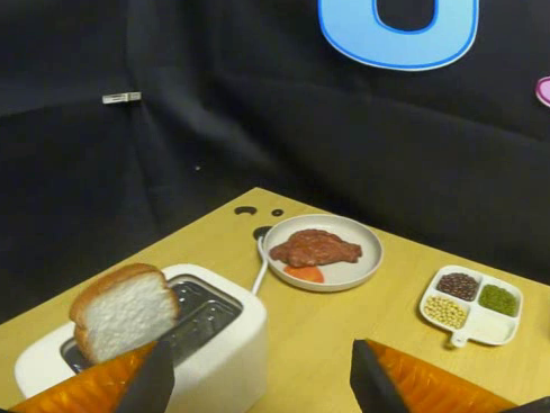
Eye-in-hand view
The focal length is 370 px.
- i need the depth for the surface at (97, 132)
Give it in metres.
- 0.838 meters
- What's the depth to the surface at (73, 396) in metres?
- 0.092 meters
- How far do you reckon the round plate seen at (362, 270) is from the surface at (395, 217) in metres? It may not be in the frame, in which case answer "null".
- 0.197 meters
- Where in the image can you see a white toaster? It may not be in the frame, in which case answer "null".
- (217, 368)
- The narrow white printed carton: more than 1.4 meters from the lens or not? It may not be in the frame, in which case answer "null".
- null
